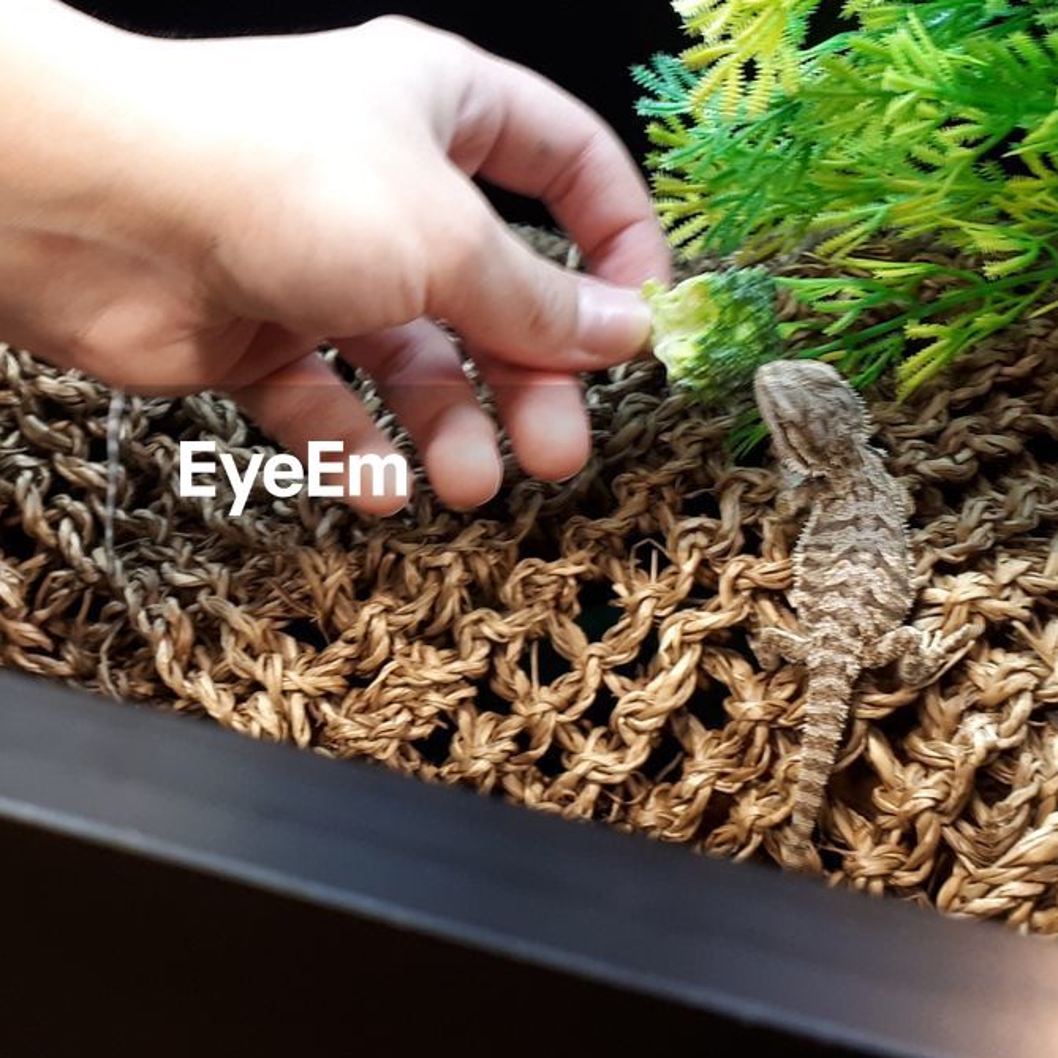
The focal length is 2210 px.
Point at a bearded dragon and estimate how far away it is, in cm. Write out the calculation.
Location: (838, 571)
Edges: (818, 867), (826, 366)
Apparent size = sqrt((826 - 818)**2 + (867 - 366)**2) = 501 px
Physical size ~ 10.2 cm
Distance = focal length * physical size / apparent size = 2210 * 10.2 / 501 = 45.0 cm
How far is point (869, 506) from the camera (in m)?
0.454
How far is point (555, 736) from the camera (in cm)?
45.9
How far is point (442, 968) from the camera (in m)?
0.302
